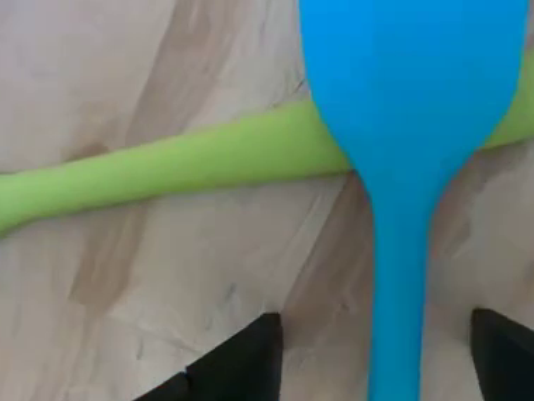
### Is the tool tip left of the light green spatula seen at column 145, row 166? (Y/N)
N

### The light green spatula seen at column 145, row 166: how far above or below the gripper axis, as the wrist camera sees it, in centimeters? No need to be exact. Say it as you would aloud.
four centimetres up

